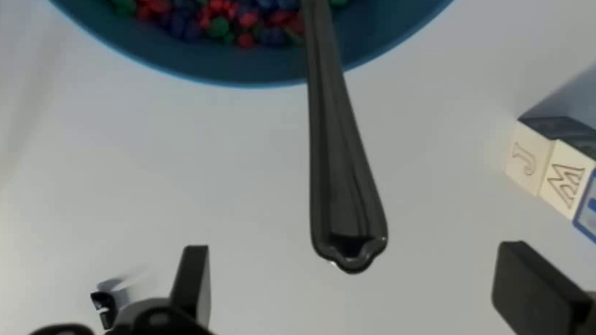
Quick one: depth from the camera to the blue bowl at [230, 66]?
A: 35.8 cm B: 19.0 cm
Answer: B: 19.0 cm
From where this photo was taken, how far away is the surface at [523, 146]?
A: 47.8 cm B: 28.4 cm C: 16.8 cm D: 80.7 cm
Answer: B: 28.4 cm
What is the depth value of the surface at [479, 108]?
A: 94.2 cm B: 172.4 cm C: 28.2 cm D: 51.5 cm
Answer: C: 28.2 cm
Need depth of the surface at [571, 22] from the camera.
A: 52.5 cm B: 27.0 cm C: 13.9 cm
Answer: B: 27.0 cm
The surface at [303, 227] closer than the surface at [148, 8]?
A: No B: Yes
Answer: A: No
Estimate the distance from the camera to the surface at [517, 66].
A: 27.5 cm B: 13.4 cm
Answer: A: 27.5 cm
